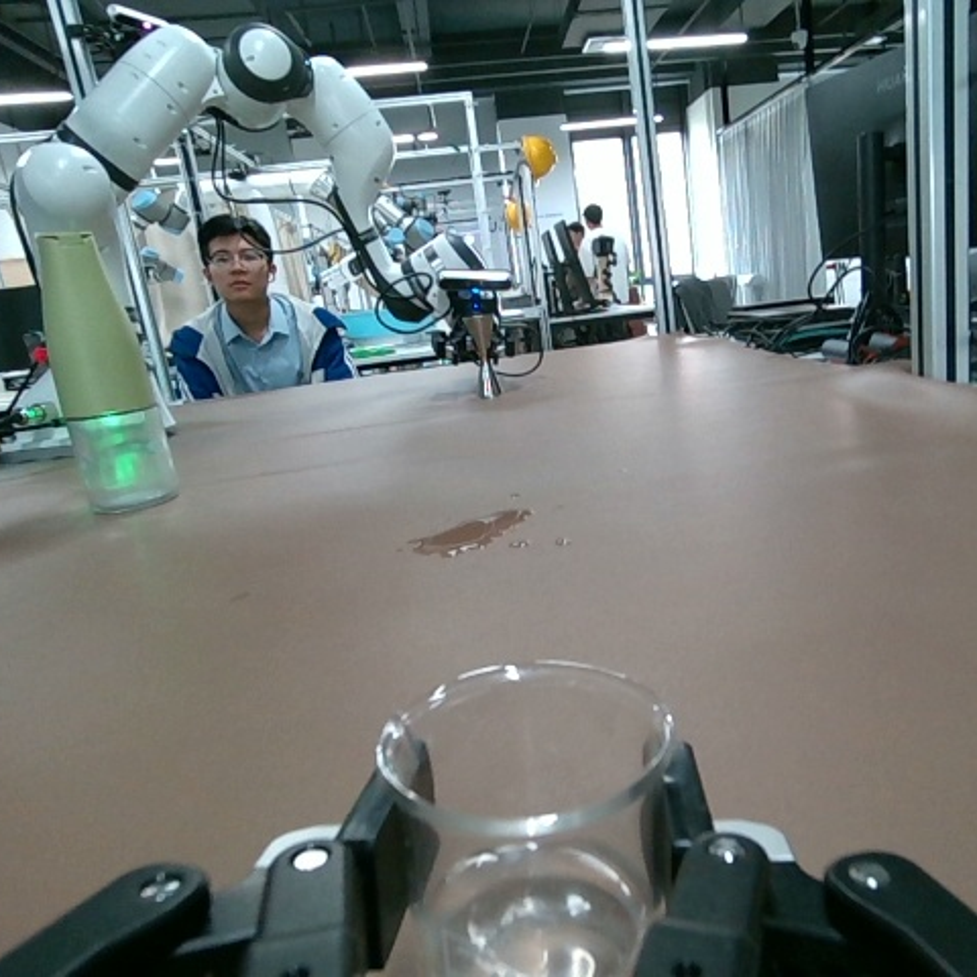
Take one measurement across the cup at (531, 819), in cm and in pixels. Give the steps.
Actual size ≈ 4.2 cm
Edges: (406, 819), (656, 819)
Apparent size = 656 − 406 = 250 px
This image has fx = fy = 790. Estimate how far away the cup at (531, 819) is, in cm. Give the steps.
Distance = focal length × actual size ÷ apparent size = 790 × 4.2 ÷ 250 = 13.3 cm
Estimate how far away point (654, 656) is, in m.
0.305
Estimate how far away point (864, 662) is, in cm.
28.1
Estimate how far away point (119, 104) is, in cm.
105.3
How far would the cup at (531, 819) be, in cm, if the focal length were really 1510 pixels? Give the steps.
Distance = focal length × actual size ÷ apparent size = 1510 × 4.2 ÷ 250 = 25.4 cm
